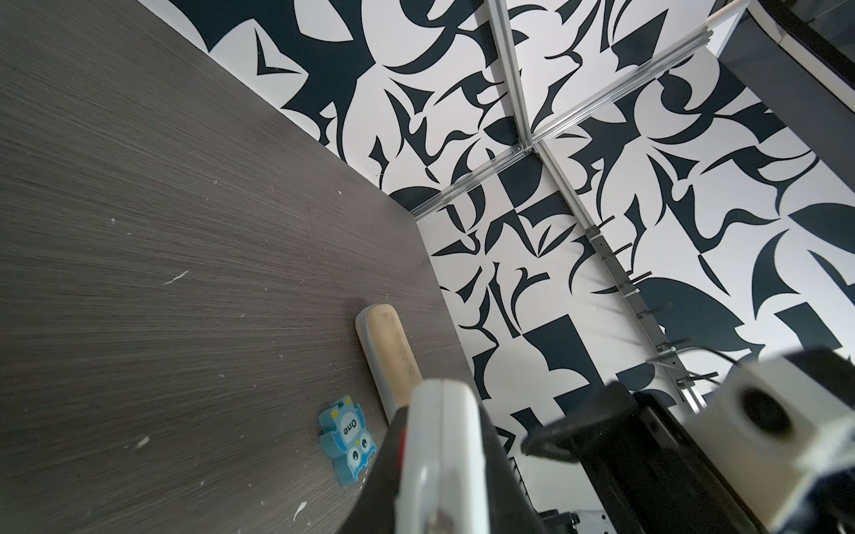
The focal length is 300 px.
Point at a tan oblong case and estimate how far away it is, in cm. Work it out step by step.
Location: (392, 342)
Opposite edges: (369, 367), (412, 352)
Size in pixels = √((412 - 369)² + (367 - 352)²) = 46 px
True size ≈ 6.7 cm
Distance from the camera = focal length × true size / size in pixels = 300 × 6.7 / 46 = 43.7 cm
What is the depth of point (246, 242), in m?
0.331
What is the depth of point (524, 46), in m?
0.642
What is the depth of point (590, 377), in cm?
75.0
